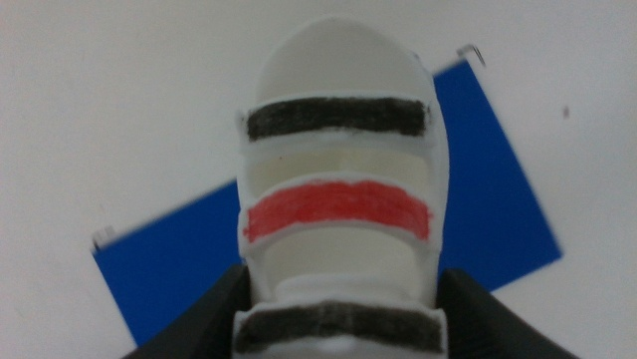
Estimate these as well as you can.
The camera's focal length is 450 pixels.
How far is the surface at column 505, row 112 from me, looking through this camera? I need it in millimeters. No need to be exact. 201
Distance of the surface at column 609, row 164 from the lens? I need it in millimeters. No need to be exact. 196
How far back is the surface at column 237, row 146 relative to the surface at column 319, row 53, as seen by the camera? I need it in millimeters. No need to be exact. 83
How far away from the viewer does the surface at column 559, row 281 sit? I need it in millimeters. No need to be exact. 201
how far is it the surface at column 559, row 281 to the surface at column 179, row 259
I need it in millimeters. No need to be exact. 173
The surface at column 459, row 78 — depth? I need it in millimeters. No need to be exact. 203
